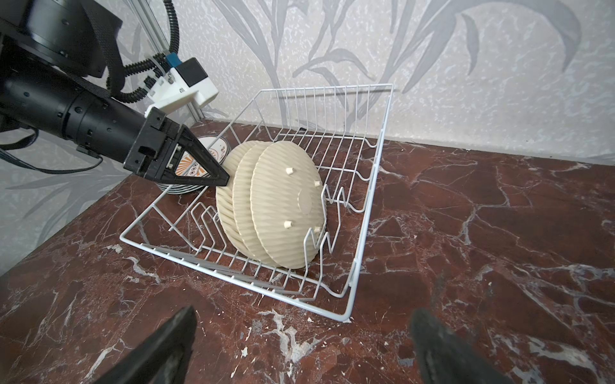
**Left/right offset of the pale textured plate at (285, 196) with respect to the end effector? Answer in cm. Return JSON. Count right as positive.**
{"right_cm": -2.3}

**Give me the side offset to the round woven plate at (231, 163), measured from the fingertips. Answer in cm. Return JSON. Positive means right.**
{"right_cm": -9.6}

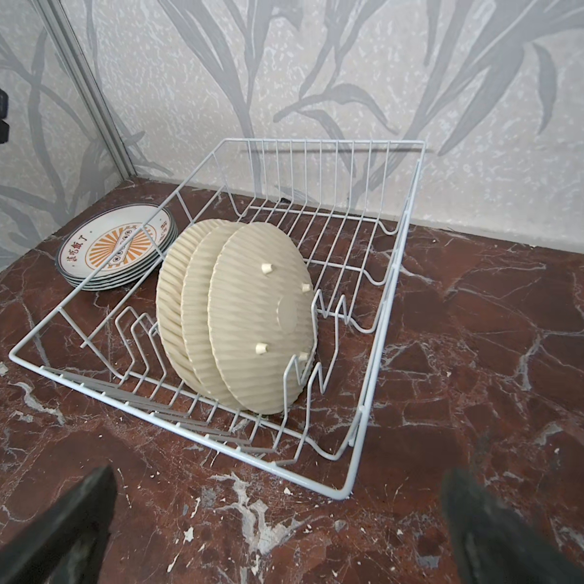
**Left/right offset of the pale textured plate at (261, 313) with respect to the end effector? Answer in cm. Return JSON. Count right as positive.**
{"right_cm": -1.5}

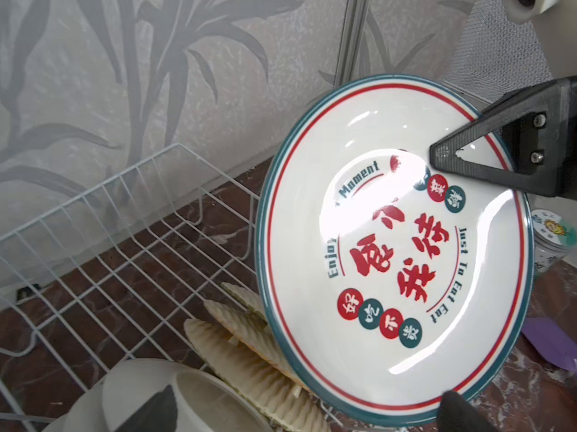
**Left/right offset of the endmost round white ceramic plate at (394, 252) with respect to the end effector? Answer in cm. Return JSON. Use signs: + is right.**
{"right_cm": 6.0}

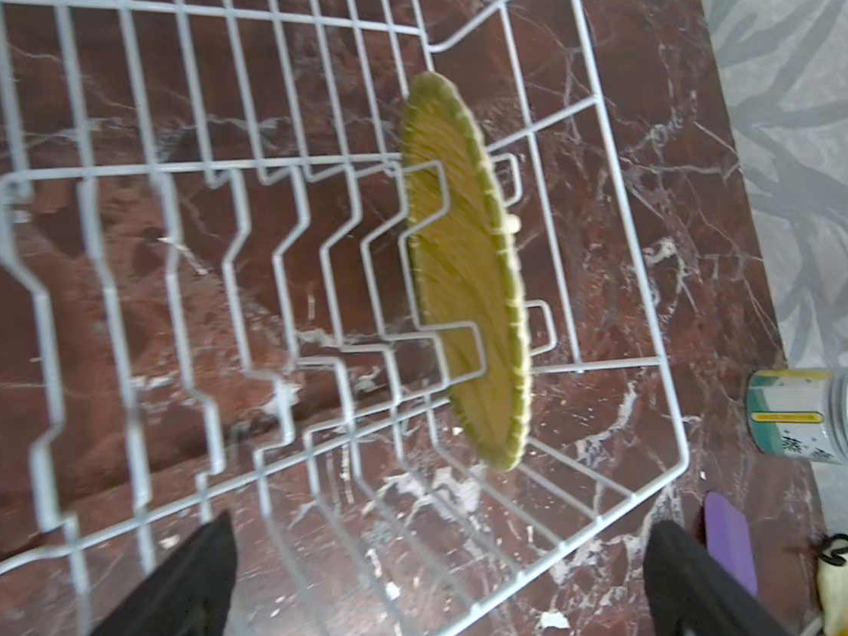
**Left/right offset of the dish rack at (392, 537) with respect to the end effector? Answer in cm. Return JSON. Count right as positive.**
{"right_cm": -2.8}

